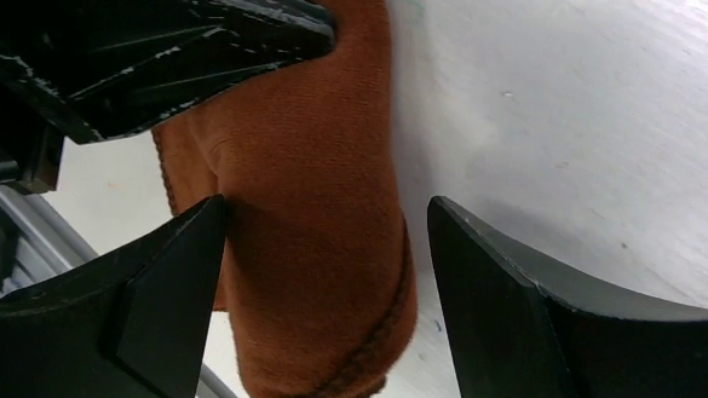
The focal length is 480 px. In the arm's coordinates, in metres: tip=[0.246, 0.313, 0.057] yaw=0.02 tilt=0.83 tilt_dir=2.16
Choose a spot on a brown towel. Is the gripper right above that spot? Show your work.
Brown towel: at (316, 284)
Spot straight below the gripper: (325, 207)
Gap right in the picture: about 0.002 m
Gap up in the picture: about -0.023 m
Picture right, in the arm's axes = (cos(yaw), sin(yaw)) = (cos(0.02), sin(0.02)) = (1.000, 0.020)
Picture up, in the arm's axes = (-sin(yaw), cos(yaw)) = (-0.020, 1.000)
Move = gap right * picture right + gap up * picture up = 0.002 * (1.000, 0.020) + (-0.023) * (-0.020, 1.000) = (0.002, -0.023) m
Goal = tip + move = (0.246, 0.313) + (0.002, -0.023) = (0.248, 0.290) m
Distance to move = sqrt(0.002^2 + (-0.023)^2) = 0.023 m
Lined up (within 0.02 m)? 0.023 >= 0.02, so no
